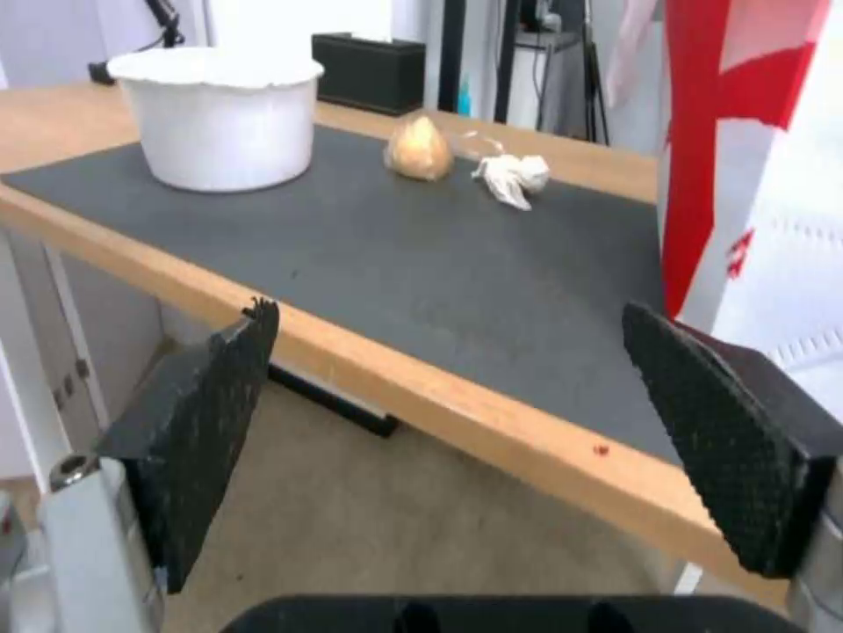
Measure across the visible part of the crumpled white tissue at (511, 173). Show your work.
Physical span ≈ 7.2 cm
Opposite edges: (486, 157), (538, 190)
Span in pixels = sqrt((538 - 486)^2 + (190 - 157)^2) = 62 px
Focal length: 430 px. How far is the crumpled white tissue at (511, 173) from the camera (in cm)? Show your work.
Distance = focal length * physical span / span in pixels = 430 * 7.2 / 62 = 49.9 cm
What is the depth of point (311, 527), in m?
1.08
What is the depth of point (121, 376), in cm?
127.2
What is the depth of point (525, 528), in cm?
112.8
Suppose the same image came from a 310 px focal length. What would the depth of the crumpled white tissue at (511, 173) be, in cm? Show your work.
Distance = focal length * physical span / span in pixels = 310 * 7.2 / 62 = 36.0 cm
